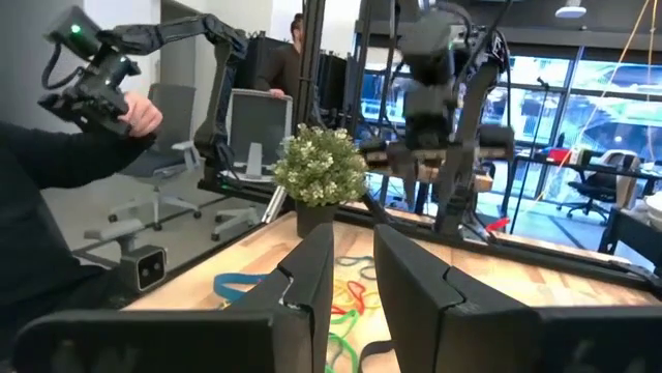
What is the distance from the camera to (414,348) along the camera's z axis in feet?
0.248

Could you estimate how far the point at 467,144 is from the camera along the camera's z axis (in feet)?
1.290

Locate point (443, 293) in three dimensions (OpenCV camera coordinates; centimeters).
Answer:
(2.2, 2.1, 6.5)

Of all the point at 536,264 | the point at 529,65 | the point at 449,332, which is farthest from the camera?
the point at 529,65

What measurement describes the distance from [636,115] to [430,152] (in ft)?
15.187

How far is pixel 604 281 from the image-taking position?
2.059 feet

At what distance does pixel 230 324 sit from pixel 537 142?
4.735 metres

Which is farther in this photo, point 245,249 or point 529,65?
point 529,65

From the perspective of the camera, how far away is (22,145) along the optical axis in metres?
0.643

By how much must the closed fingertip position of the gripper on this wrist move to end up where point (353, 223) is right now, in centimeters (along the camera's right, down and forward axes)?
(4.5, 7.1, 66.9)

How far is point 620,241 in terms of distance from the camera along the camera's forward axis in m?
1.281

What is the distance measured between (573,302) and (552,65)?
4261 millimetres

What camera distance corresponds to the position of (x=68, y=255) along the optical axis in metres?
0.683

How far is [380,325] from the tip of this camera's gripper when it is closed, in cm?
35.4

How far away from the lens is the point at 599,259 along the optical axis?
0.695 meters

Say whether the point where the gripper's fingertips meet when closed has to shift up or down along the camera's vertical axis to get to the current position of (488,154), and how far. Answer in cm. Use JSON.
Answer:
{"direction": "up", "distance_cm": 5.4}

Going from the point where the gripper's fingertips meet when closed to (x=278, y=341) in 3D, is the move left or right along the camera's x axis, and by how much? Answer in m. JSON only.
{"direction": "left", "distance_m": 0.016}

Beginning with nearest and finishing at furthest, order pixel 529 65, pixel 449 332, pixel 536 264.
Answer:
pixel 449 332 → pixel 536 264 → pixel 529 65

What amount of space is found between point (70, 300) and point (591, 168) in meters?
4.451

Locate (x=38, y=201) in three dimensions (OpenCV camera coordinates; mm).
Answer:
(-573, 34, 658)

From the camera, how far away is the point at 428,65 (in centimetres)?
39.4

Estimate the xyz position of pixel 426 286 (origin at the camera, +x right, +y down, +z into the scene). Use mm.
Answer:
(20, 21, 69)

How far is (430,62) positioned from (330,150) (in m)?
0.252

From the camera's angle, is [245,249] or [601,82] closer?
[245,249]

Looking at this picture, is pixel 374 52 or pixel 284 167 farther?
pixel 374 52

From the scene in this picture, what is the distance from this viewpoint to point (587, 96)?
3.770m

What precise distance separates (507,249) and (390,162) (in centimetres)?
40.8
